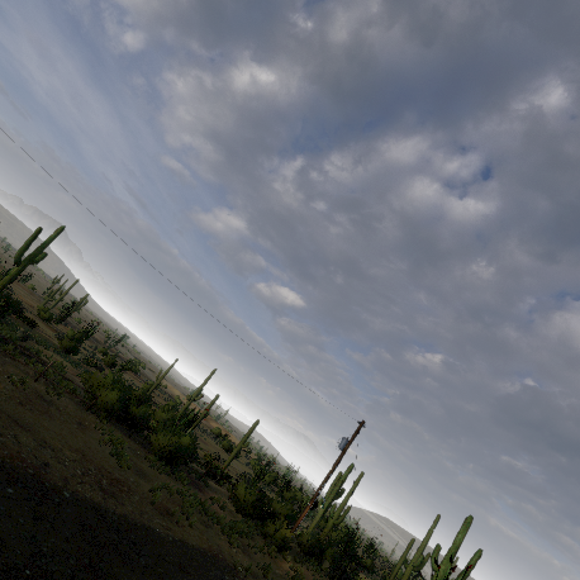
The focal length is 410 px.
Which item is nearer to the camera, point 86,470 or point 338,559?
point 86,470

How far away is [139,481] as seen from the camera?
48.1ft

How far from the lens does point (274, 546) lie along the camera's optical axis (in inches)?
731

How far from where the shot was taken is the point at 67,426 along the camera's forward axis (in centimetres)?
1440

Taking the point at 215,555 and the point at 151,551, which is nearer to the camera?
the point at 151,551

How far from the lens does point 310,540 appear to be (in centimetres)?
2366

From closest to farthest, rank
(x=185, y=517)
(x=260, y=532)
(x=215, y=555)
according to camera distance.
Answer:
(x=215, y=555)
(x=185, y=517)
(x=260, y=532)

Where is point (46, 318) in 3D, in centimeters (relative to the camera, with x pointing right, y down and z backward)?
(-3316, 407, -5513)

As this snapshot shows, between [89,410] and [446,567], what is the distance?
1997cm

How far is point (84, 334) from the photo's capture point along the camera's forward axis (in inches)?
2516

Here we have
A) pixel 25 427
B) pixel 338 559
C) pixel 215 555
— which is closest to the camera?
pixel 25 427

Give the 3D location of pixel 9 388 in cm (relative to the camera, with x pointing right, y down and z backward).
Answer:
(-946, 336, -1354)

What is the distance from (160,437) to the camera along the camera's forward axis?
1908 cm

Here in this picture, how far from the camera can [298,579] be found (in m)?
17.5

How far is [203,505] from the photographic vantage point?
1749 centimetres

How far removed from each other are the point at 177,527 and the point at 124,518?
10.7 ft

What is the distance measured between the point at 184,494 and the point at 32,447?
8397 mm

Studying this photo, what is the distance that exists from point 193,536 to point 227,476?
12.7m

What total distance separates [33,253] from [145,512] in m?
24.8

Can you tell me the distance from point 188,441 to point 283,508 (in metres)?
7.02

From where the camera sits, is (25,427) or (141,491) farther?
(141,491)

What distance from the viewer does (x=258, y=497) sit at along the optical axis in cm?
2108

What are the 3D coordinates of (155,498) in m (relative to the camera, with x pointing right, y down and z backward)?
(-4.60, 7.14, -13.44)
